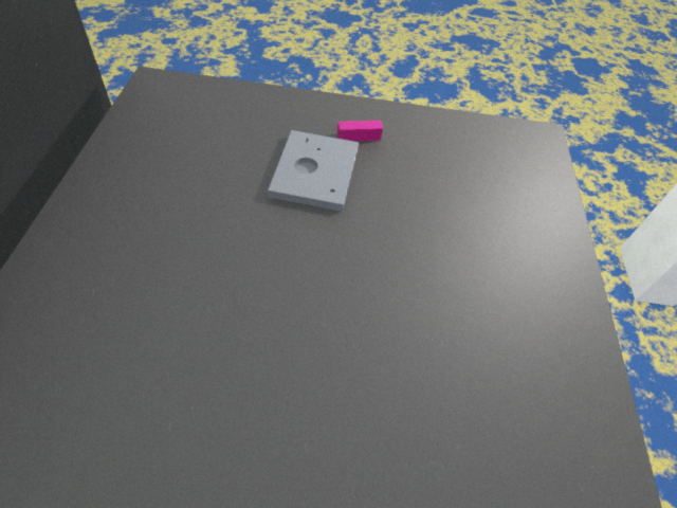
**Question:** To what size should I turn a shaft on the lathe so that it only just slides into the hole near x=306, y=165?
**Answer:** Approx. 4.2 cm

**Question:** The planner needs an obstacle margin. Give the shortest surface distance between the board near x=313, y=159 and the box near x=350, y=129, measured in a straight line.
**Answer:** Approx. 1.2 cm

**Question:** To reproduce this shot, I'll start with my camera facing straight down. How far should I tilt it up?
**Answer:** Approx. 37 degrees

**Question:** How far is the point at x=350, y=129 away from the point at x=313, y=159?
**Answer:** Approx. 10.0 cm

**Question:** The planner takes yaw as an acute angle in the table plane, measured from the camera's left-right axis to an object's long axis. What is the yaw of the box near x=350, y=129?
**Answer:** Approx. 8 degrees

